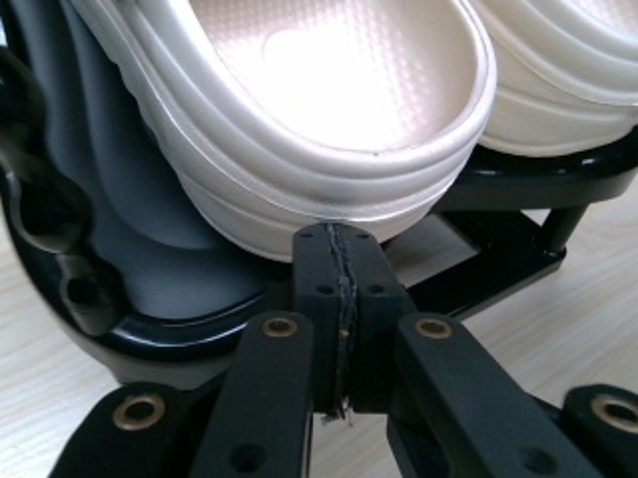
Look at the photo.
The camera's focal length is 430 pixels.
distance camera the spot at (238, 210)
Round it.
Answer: roughly 11 centimeters
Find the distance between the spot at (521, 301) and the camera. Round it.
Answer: roughly 27 centimeters
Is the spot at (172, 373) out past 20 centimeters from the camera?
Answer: no
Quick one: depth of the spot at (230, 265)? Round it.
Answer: roughly 14 centimeters
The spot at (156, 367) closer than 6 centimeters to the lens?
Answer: no
